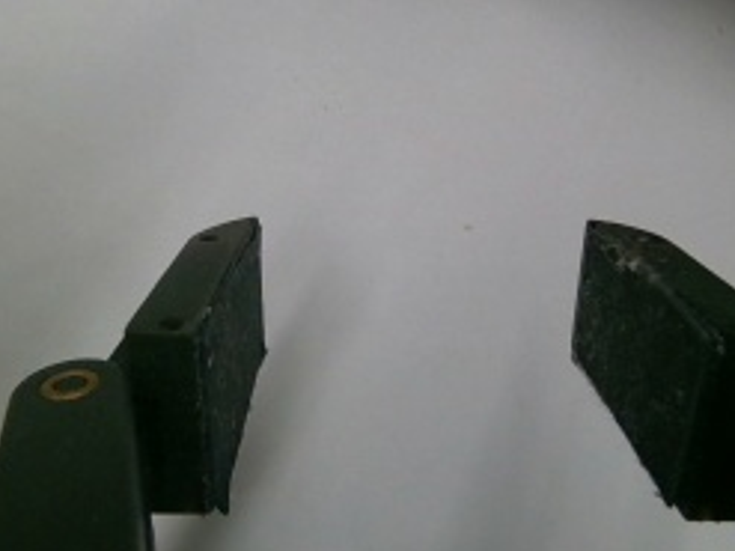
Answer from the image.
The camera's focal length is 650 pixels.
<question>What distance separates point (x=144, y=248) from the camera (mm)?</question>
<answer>148 mm</answer>
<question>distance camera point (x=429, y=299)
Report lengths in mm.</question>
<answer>165 mm</answer>
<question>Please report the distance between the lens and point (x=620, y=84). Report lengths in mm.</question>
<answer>218 mm</answer>
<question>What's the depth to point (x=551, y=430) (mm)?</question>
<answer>160 mm</answer>
